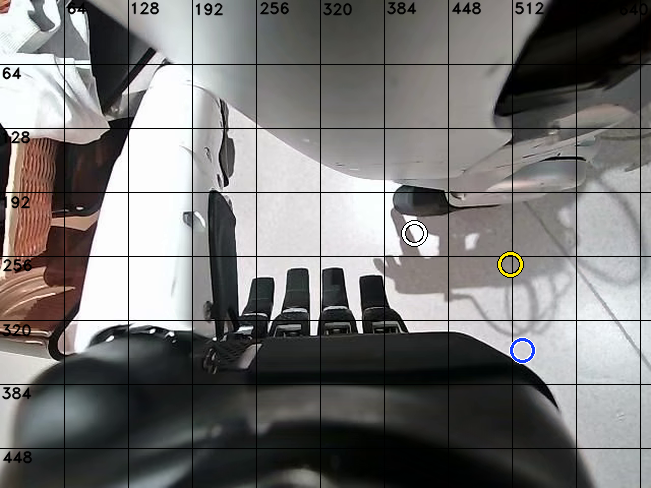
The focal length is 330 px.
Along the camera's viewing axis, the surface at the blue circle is 54.2 centimeters out.
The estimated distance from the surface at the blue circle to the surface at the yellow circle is 14.1 centimeters.
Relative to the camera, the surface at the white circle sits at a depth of 57.6 centimeters.
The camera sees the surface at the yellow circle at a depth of 54.2 centimeters.
